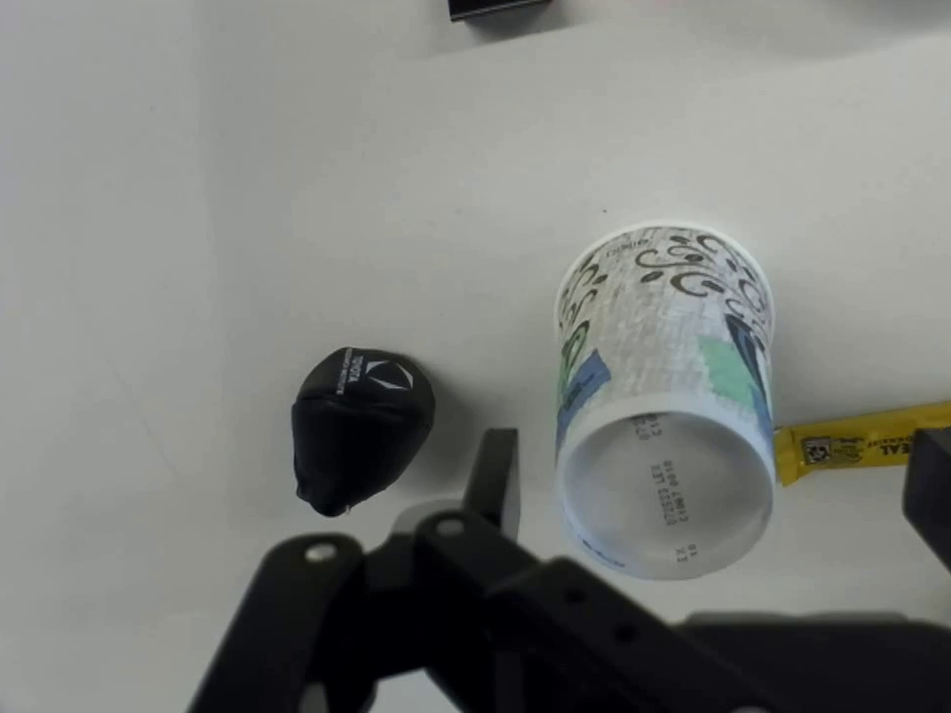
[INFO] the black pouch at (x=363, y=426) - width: 2.0 inches
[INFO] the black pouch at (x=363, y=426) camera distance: 10.7 inches
